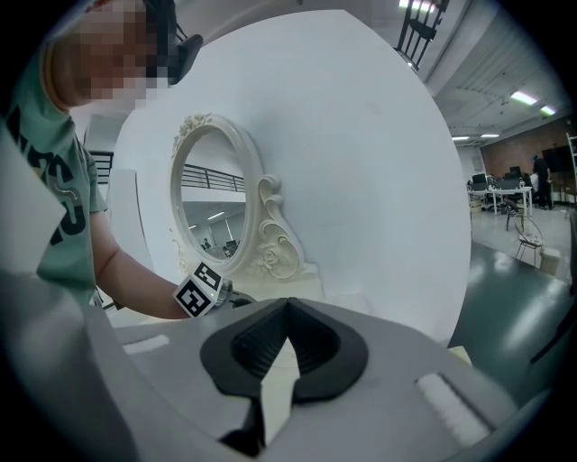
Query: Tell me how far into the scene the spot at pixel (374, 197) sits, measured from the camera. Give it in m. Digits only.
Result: 0.317
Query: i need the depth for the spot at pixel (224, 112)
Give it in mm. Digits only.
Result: 382
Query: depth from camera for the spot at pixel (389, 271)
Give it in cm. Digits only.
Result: 33.7
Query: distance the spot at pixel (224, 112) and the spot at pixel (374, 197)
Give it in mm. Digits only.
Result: 584
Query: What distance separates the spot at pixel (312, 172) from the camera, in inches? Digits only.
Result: 13.7
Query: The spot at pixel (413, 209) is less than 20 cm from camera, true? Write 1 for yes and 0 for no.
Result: 0
